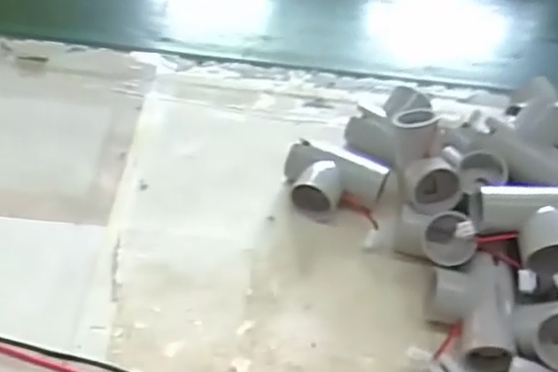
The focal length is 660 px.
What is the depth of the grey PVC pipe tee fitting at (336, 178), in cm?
49.3
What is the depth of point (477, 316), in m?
0.42
